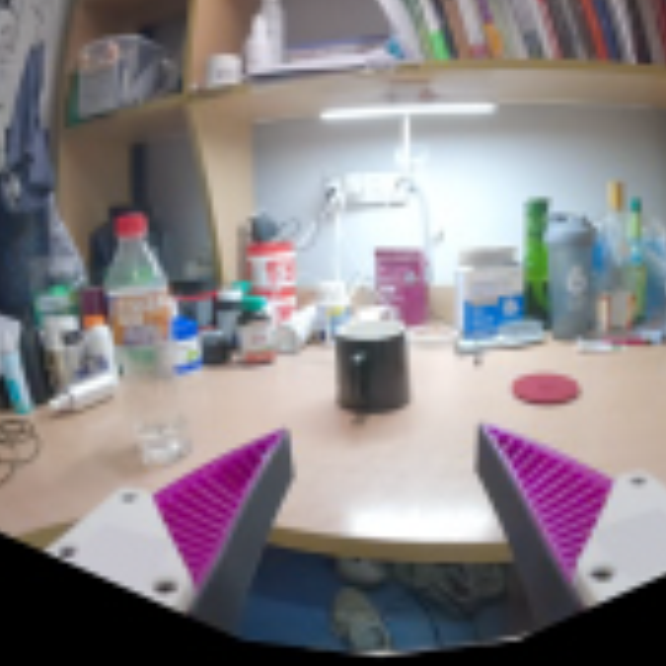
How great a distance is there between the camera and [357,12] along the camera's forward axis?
81.2cm

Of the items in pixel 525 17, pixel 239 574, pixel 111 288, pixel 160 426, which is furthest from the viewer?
pixel 525 17

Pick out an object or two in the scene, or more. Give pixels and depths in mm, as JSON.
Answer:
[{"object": "wooden desk", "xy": [372, 466], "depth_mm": 415}]

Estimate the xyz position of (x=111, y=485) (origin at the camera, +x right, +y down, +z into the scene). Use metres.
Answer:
(-0.229, 0.164, 0.377)

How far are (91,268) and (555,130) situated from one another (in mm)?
1146

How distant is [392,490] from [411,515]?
0.136 feet

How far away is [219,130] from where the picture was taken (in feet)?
2.56

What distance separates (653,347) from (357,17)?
0.96m

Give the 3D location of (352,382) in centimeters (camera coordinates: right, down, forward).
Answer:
(2.3, 6.1, 52.7)

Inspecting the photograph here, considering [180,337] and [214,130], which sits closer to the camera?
[180,337]

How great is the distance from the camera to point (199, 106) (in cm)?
69.2

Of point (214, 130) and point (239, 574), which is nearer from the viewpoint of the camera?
point (239, 574)

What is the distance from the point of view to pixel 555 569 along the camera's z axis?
0.07 meters

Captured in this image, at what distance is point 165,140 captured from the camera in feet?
3.52

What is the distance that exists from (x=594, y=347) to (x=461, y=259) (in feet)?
0.95

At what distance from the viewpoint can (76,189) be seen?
833mm

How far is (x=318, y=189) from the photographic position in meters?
1.03

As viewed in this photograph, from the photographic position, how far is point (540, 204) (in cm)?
72.7
